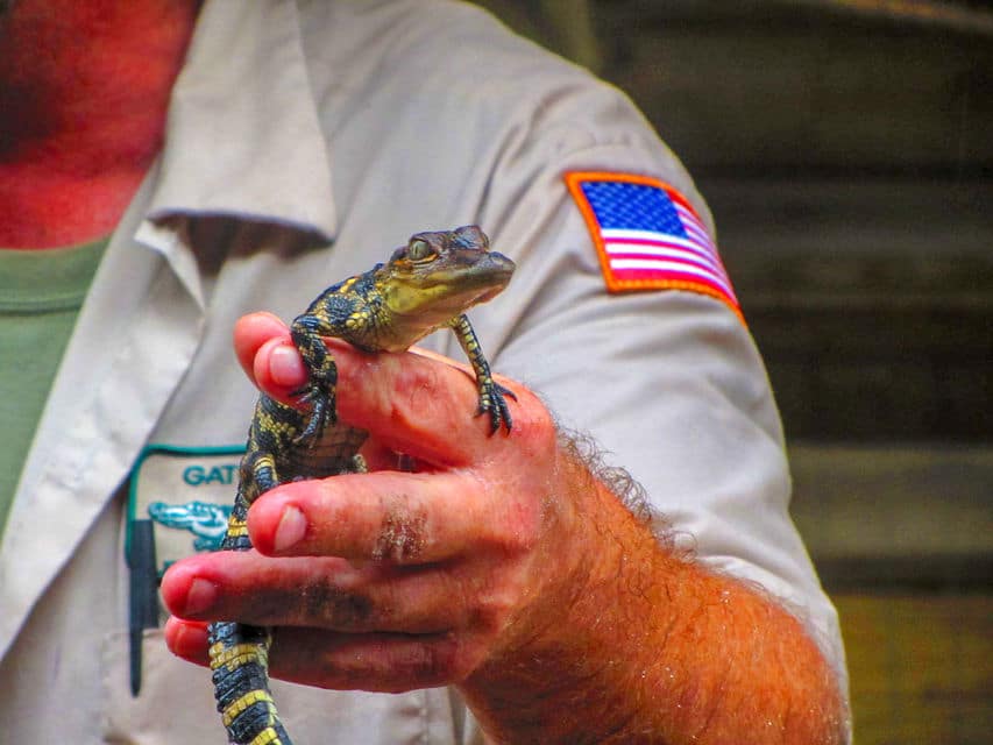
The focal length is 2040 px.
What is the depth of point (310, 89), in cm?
84.2
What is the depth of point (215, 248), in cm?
80.4
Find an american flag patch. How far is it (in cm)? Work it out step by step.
Location: (647, 235)
Edge pixels: (566, 175), (738, 307)
Size in the image = √((738 − 566)² + (307 − 175)²) = 217 px
Physical size ≈ 8.5 cm
Depth = focal length × physical size ÷ size in the image = 2040 × 8.5 ÷ 217 = 79.9 cm
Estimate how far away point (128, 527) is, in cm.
76.1
